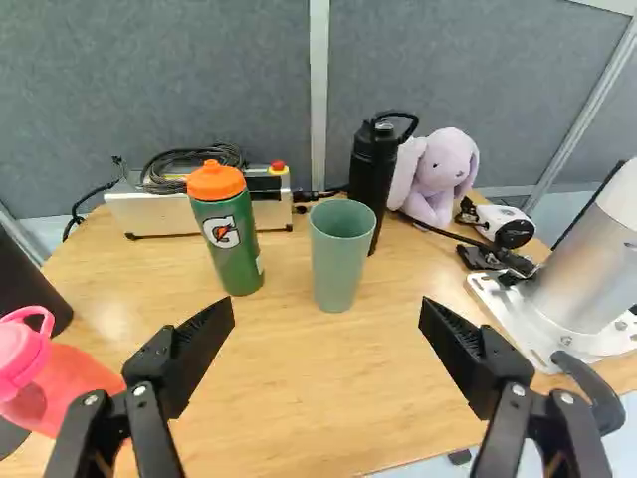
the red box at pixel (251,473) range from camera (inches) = Not visible
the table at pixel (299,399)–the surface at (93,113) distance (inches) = 28
